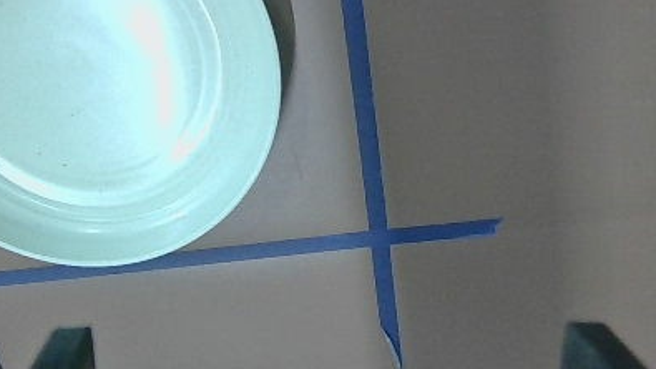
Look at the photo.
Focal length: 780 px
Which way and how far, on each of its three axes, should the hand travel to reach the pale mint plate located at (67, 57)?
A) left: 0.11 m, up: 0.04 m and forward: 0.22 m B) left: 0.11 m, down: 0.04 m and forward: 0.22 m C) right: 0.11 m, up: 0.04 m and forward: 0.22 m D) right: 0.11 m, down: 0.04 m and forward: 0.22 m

A)

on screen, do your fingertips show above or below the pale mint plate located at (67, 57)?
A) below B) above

A)

